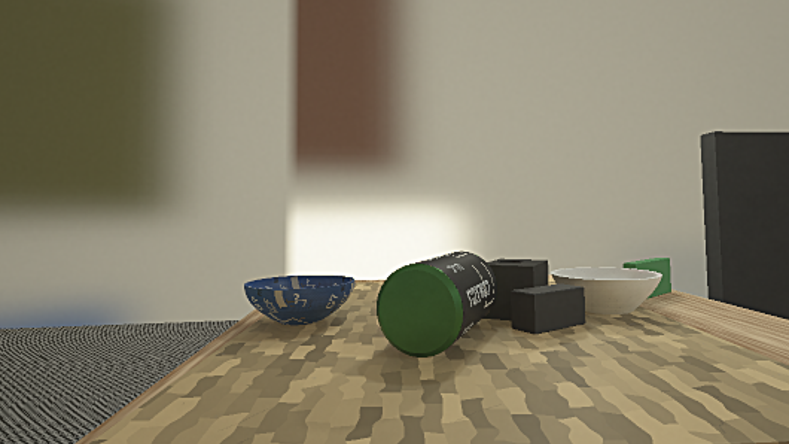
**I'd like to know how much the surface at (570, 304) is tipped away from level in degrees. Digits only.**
90

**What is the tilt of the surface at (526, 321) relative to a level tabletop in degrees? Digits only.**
90

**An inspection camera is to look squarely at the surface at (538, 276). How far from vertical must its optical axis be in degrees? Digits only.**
90

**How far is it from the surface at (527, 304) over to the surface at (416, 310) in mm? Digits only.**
115

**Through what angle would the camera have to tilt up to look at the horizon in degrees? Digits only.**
1

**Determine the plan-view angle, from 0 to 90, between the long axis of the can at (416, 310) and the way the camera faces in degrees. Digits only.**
24

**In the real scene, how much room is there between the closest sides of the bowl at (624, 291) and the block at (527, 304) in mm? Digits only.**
18

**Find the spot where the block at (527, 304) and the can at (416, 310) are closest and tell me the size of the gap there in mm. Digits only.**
14

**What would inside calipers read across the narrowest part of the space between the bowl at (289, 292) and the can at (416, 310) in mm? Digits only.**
69

